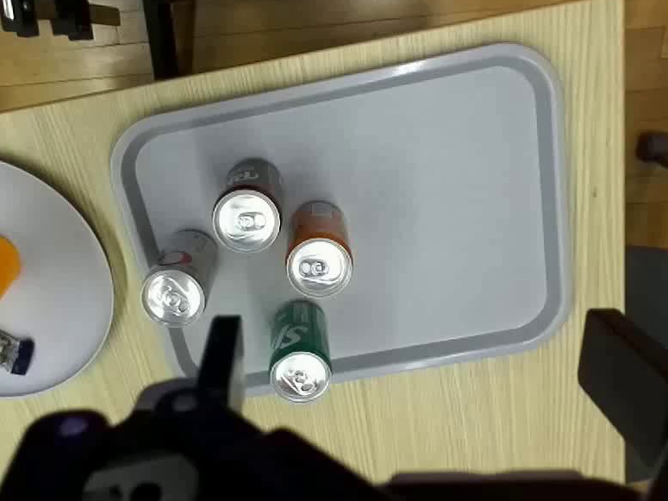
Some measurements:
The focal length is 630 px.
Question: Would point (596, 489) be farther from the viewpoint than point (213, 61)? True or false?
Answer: False.

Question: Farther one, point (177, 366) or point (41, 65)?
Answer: Point (41, 65) is further.

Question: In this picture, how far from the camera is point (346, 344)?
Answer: About 66.4 cm.

